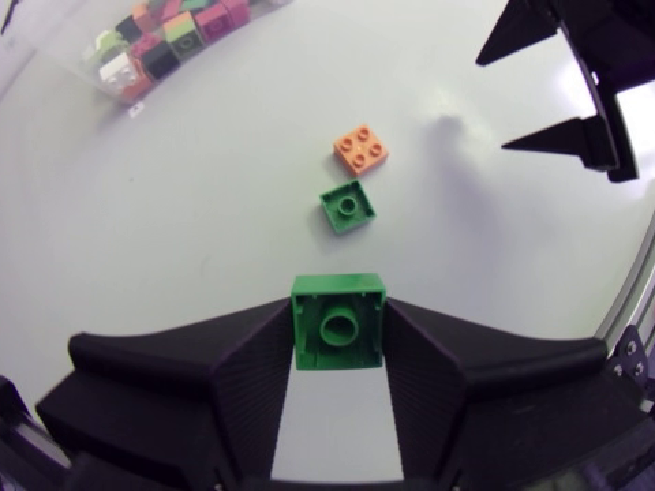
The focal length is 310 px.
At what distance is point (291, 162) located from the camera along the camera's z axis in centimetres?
24.8

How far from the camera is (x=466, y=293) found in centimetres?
23.5

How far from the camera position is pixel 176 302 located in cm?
24.1

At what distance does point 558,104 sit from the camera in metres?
0.25

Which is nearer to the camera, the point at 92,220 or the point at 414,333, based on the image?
the point at 414,333

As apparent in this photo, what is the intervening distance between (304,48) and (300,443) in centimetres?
36.6

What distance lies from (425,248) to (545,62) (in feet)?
0.93

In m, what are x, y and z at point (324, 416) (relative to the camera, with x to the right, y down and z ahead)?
(-0.004, 0.143, 0.230)

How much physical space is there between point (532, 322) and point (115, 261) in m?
0.39

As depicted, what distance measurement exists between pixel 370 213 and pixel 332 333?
0.447 ft

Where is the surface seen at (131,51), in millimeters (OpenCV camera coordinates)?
(-179, -169, 195)

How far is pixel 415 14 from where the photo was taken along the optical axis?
0.853 ft

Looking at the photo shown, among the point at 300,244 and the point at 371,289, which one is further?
the point at 300,244

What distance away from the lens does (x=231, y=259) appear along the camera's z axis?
24.2cm

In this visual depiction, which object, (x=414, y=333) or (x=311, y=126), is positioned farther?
(x=311, y=126)

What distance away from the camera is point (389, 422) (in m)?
0.23

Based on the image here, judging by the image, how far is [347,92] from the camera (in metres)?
0.25
